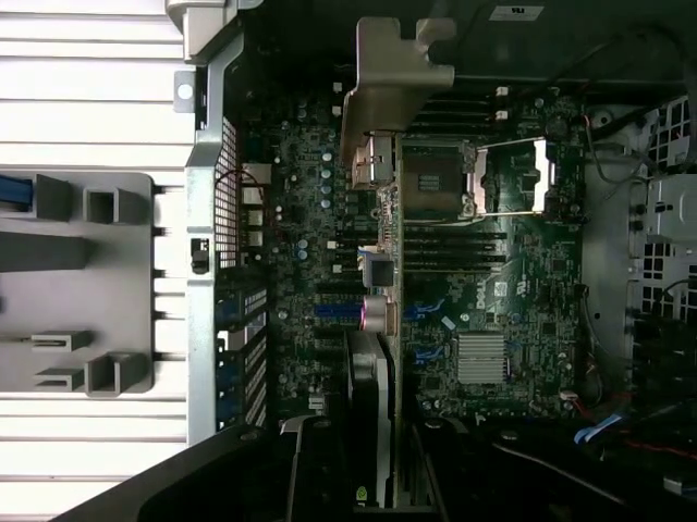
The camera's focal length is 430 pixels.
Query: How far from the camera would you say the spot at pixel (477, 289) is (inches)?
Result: 15
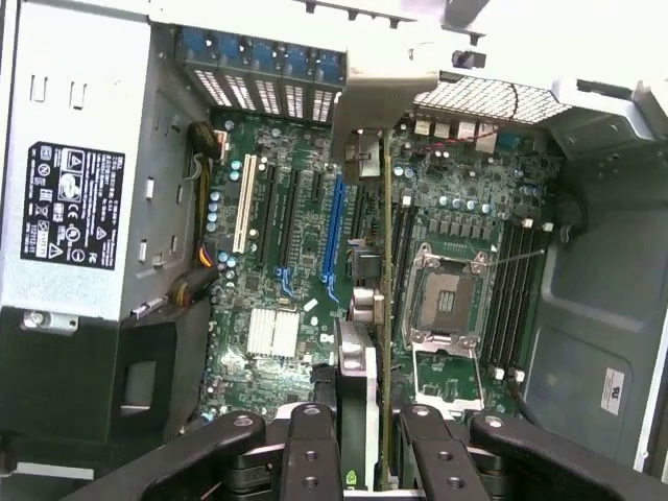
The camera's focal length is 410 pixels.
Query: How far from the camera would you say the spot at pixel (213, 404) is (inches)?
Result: 15
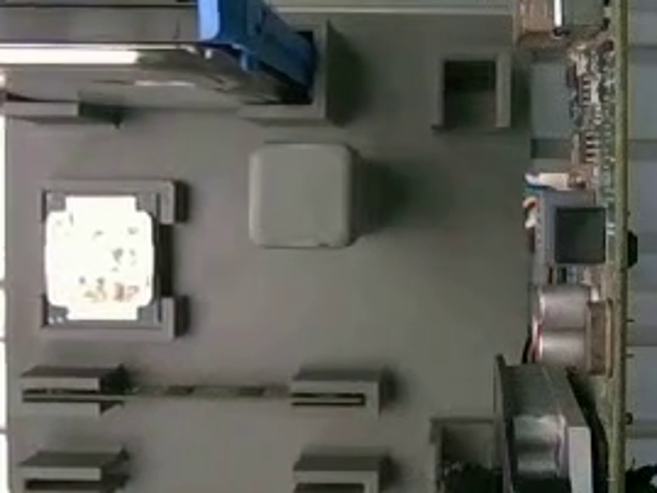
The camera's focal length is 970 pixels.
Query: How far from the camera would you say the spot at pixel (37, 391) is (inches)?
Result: 16
